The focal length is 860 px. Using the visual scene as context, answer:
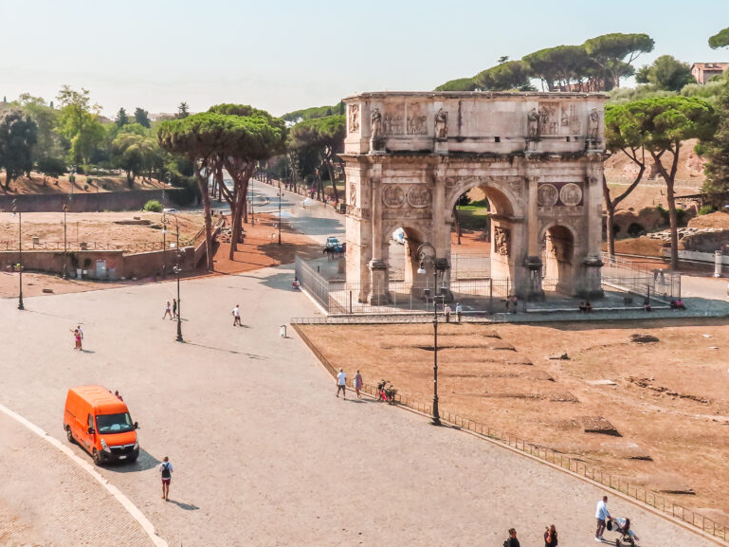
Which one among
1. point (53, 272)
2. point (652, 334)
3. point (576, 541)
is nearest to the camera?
point (576, 541)

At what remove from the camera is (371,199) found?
1876 inches

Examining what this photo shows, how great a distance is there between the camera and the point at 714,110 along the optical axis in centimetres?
6152

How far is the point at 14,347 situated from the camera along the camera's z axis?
38.2 metres

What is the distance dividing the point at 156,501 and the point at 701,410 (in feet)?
67.6

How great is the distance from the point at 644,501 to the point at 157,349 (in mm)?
22900

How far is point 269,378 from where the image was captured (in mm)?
33576

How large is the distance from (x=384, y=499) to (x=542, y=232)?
30.7m

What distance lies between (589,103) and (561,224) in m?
7.10

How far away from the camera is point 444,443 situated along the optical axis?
2642 centimetres

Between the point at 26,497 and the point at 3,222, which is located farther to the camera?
the point at 3,222

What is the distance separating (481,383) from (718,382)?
9933 millimetres

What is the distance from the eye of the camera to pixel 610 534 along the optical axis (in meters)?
20.2

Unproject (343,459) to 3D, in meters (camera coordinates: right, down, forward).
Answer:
(-0.61, 5.44, 25.05)

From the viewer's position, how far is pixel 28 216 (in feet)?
253

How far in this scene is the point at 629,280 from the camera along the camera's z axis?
185ft

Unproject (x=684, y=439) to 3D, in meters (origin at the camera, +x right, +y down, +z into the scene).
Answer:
(10.71, 5.55, 28.62)

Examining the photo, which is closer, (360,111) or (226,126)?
(360,111)

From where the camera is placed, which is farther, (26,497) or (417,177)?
(417,177)

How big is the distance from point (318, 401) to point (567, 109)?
26833 millimetres

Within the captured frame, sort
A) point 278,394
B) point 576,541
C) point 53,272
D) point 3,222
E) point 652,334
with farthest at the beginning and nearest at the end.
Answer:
point 3,222, point 53,272, point 652,334, point 278,394, point 576,541

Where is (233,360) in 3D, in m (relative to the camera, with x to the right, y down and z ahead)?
(-5.53, 3.69, 36.17)

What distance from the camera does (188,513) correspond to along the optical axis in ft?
69.6
